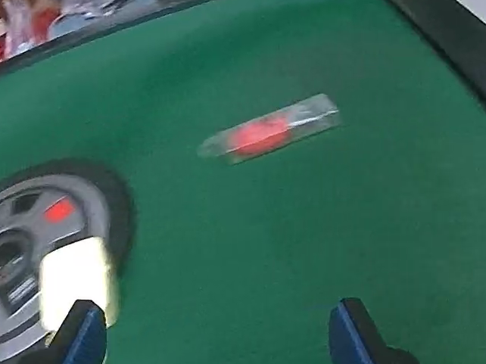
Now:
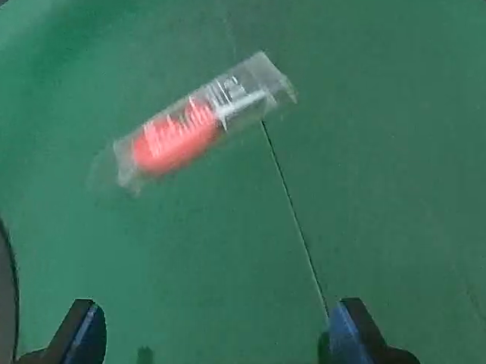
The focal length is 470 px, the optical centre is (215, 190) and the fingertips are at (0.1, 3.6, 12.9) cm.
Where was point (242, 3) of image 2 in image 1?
[298, 76]
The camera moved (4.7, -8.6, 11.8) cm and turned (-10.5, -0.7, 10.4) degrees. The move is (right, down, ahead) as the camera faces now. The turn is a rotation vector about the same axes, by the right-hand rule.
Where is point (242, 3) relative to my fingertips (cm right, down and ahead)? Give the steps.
Same point in image 1: (298, 76)
Lens distortion: too large to triangulate
Depth by eye ≈ 27.1 cm
Right of the camera ≈ 1.7 cm
Down from the camera ≈ -11.4 cm
From the fingertips = (right, down, depth) - fingertips = (1.7, -11.4, 27.1) - (0.1, 3.6, 12.9) = (1.6, -15.0, 14.2) cm
Is that point where the fingertips would close? no
